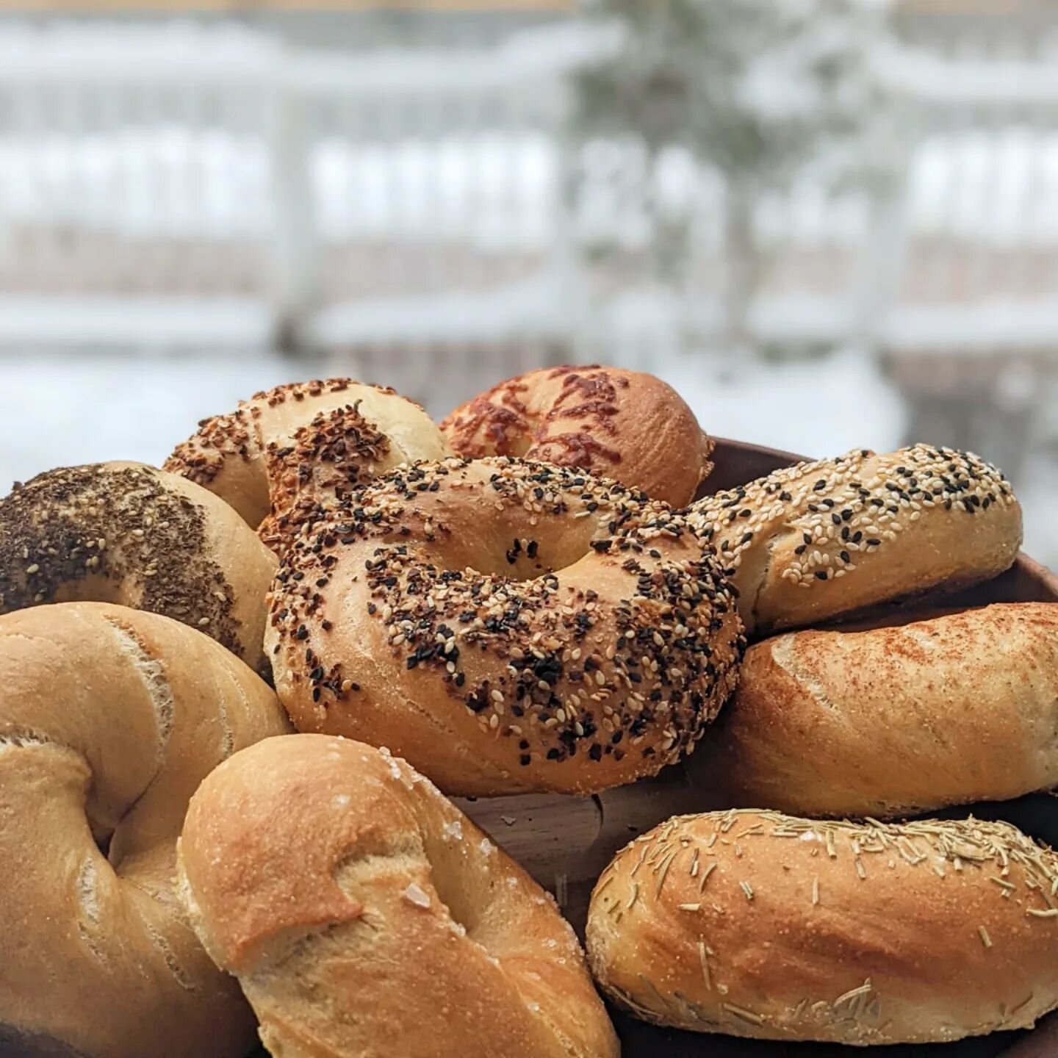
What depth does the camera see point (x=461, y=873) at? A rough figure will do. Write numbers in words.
Three hundred sixty-nine millimetres.
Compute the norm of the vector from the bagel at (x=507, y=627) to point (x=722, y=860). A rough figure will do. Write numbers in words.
Sixty-nine millimetres.
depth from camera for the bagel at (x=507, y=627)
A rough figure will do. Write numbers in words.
Three hundred ninety-one millimetres.
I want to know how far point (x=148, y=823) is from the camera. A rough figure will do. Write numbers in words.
Three hundred seventy-three millimetres.
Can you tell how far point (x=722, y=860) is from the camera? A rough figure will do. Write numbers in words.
Three hundred sixty-nine millimetres.
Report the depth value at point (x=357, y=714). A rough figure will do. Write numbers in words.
Three hundred eighty-five millimetres.
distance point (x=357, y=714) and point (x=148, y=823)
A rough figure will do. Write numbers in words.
Forty-nine millimetres.
